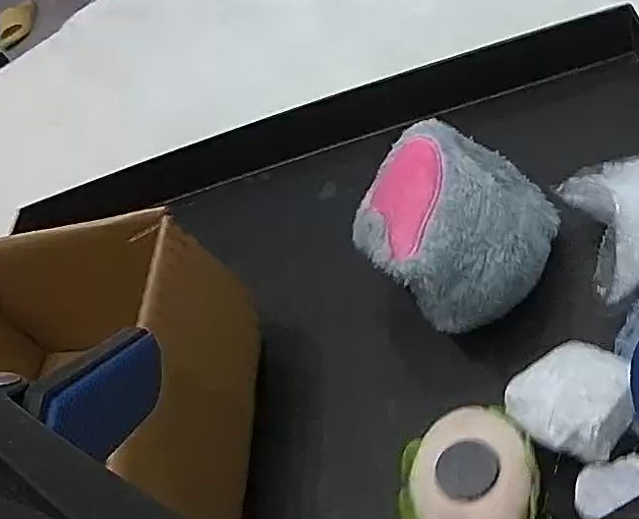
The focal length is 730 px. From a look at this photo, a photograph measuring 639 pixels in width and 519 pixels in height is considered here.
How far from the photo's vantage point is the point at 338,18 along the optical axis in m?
0.504

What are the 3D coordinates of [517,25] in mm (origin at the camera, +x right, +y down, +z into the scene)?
(120, -141, 416)

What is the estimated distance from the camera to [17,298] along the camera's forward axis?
0.366 metres

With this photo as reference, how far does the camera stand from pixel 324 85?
466 millimetres

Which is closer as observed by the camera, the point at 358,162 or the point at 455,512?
the point at 455,512

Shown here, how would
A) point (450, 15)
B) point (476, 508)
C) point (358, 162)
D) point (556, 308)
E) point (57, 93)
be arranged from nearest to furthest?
1. point (476, 508)
2. point (556, 308)
3. point (358, 162)
4. point (450, 15)
5. point (57, 93)

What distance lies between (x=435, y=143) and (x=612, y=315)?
0.328 ft

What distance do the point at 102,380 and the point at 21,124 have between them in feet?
1.933

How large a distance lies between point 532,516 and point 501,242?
0.340ft

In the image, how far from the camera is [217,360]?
1.013 ft

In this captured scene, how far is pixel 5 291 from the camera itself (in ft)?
1.191

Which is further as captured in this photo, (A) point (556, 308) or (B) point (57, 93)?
(B) point (57, 93)

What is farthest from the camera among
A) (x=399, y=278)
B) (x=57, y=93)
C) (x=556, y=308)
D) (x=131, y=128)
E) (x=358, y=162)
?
(x=57, y=93)

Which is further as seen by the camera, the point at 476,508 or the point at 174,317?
the point at 174,317

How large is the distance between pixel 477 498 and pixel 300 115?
0.237 meters

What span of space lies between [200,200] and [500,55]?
0.655ft

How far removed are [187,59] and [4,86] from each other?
0.261 meters

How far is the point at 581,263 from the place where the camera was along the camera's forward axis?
1.023ft

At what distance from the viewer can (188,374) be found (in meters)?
0.290

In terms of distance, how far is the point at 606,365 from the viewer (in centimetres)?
25.3

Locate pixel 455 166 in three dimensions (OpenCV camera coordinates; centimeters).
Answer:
(5.2, -3.5, 27.5)

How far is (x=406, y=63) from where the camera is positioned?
442 mm

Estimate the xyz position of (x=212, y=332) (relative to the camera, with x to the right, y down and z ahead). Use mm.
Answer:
(-45, 31, 307)
